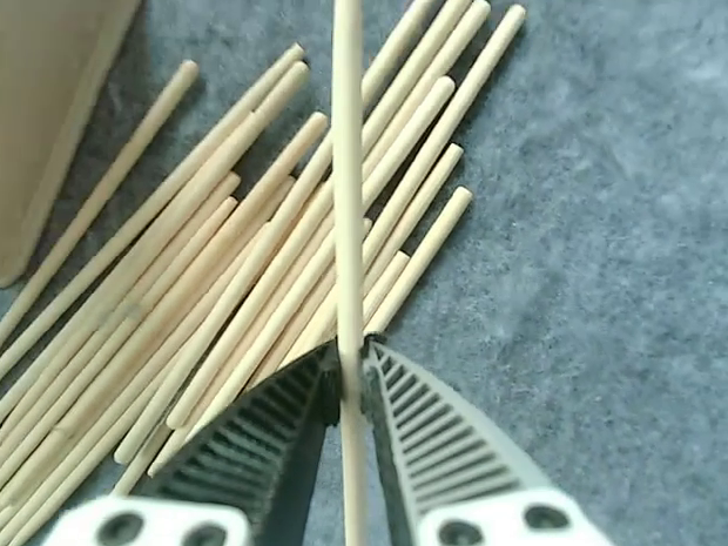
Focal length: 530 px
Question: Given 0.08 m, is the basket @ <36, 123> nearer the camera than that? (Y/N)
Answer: N

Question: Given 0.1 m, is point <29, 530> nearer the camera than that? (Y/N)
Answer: N

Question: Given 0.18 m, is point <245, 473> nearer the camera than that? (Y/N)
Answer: Y

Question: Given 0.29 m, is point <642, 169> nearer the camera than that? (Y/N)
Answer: Y

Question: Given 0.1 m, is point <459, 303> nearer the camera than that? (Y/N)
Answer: N

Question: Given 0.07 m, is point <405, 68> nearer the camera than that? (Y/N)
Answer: N

